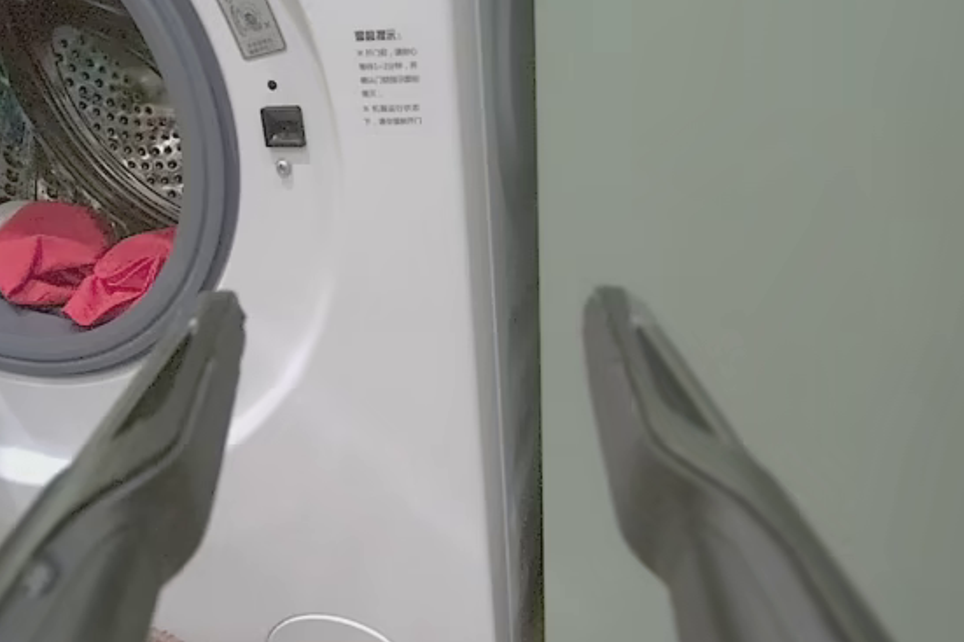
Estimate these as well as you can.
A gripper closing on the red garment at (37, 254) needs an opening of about nine centimetres.
